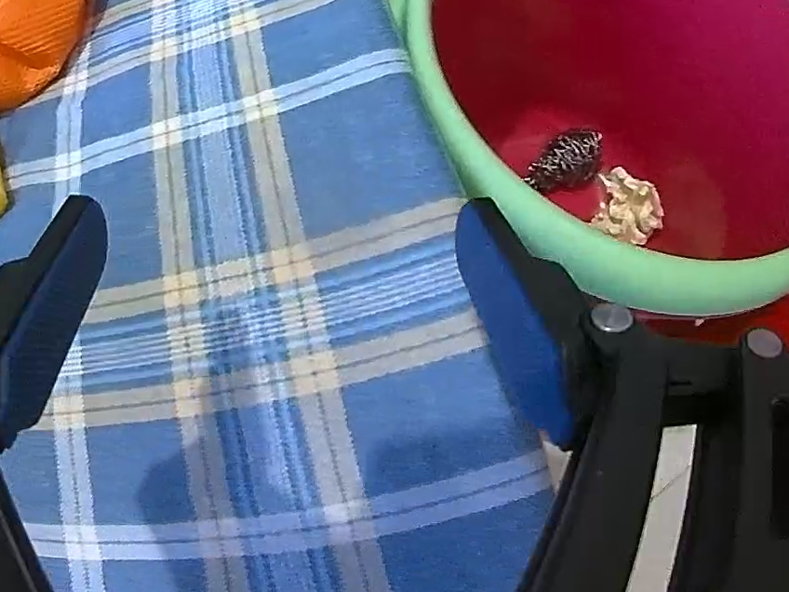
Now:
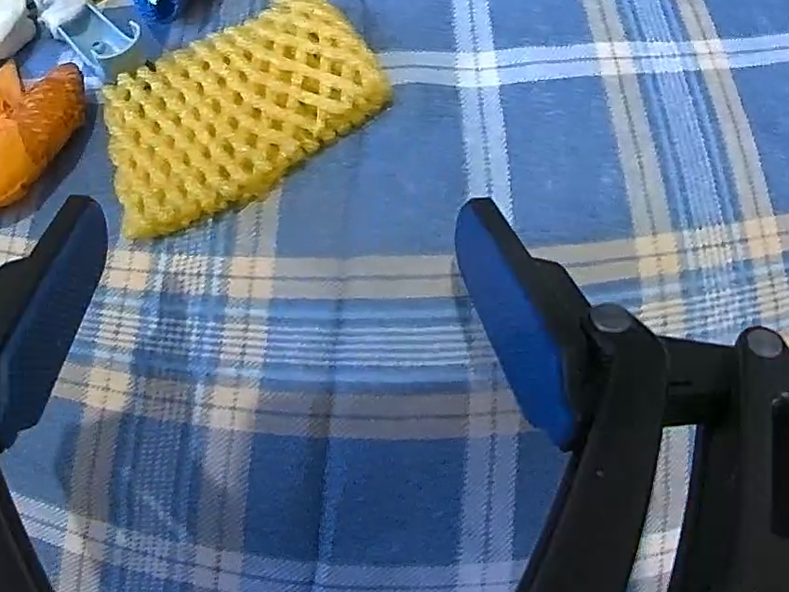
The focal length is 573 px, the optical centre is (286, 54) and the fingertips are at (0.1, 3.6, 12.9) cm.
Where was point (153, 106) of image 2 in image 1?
out of view
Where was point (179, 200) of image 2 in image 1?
out of view
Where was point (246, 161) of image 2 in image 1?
out of view
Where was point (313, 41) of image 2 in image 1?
out of view
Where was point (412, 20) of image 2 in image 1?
[34, 136]
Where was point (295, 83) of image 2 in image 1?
out of view
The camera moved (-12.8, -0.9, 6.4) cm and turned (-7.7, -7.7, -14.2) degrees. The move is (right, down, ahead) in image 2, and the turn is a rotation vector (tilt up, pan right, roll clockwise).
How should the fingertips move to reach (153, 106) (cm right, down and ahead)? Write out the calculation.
Match in image 1: out of view, so can't triangulate
Estimated depth ≈ 17.6 cm
Right of the camera = (x - centre x) * depth / focal length = (153 - 286) * 17.6 / 573 = -4.1 cm
Down from the camera = (y - centre y) * depth / focal length = (106 - 54) * 17.6 / 573 = 1.6 cm
Offset = (right, down, depth) - fingertips = (-4.1, 1.6, 17.6) - (0.1, 3.6, 12.9) = (-4.2, -2.0, 4.7) cm
Is that point where the fingertips would close? no
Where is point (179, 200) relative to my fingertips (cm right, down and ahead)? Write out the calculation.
Match in image 1: out of view, so can't triangulate
Estimated depth ≈ 15.8 cm
Right of the camera ≈ -3.1 cm
Down from the camera ≈ 4.2 cm
Offset = (right, down, depth) - fingertips = (-3.1, 4.2, 15.8) - (0.1, 3.6, 12.9) = (-3.2, 0.6, 2.9) cm
Is that point where the fingertips would close? no
